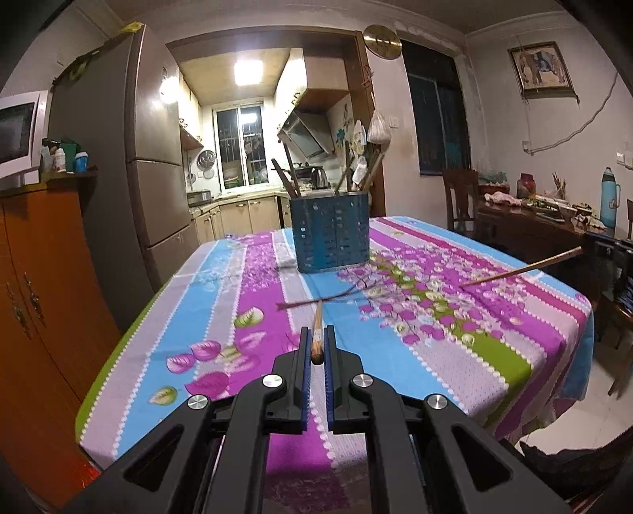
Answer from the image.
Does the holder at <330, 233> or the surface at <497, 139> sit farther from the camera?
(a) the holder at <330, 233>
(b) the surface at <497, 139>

(b)

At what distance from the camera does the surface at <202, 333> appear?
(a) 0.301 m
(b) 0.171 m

(a)

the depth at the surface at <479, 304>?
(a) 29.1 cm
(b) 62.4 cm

(a)

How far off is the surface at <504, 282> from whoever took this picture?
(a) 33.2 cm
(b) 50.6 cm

(a)

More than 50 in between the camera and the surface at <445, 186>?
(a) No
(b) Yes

(b)

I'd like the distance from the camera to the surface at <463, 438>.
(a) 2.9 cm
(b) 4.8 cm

(b)

